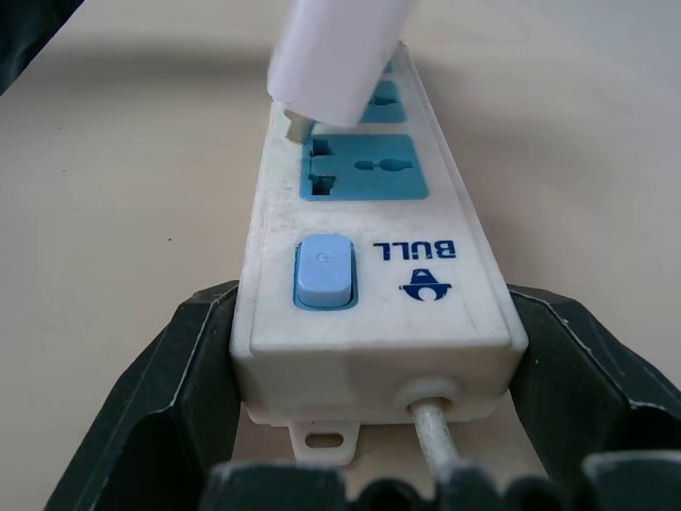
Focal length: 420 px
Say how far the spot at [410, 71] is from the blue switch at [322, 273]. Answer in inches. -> 4.5
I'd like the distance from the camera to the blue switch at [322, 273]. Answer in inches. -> 3.1
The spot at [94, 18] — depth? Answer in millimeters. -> 286
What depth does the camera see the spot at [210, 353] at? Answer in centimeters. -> 6.7
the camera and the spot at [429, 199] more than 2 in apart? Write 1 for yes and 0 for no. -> 1
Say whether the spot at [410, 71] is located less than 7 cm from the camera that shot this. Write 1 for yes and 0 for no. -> 0
